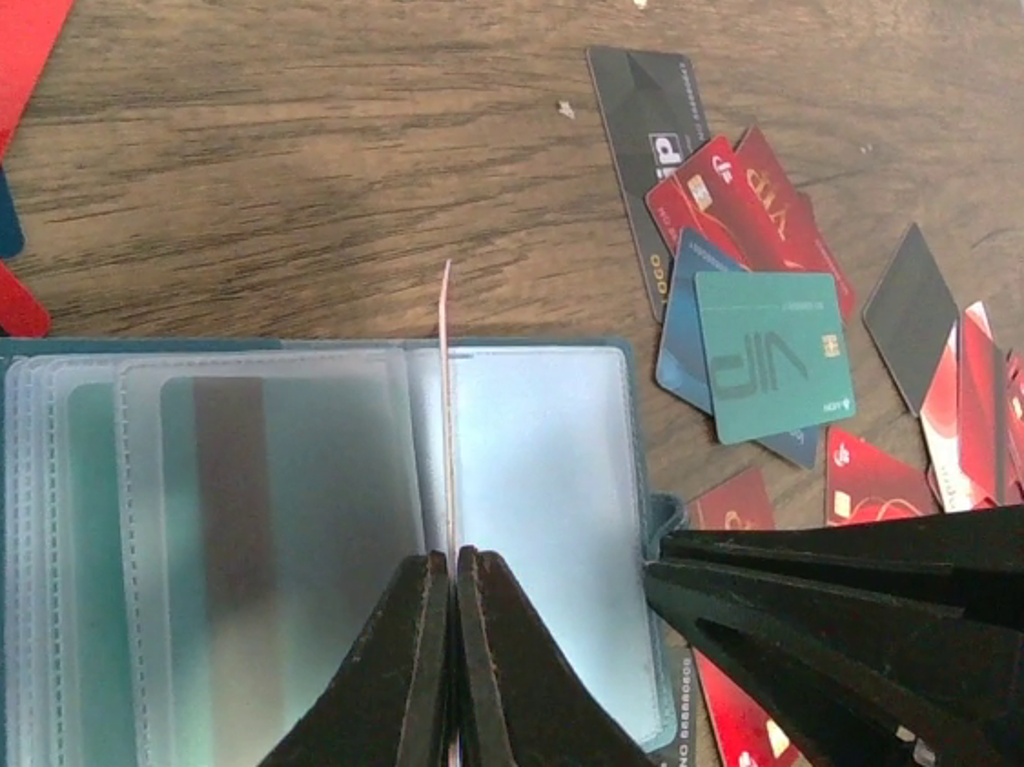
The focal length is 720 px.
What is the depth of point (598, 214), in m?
0.20
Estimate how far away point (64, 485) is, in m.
0.10
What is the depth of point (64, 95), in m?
0.12
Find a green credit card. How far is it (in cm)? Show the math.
Location: (771, 325)
Edges: (762, 273), (788, 431)
Apparent size = sqrt((788 - 762)^2 + (431 - 273)^2) = 160 px
Physical size: about 5.4 cm
Depth = focal length * physical size / apparent size = 720 * 5.4 / 160 = 24.3 cm
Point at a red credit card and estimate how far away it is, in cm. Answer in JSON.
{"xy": [751, 738], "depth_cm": 20.4}
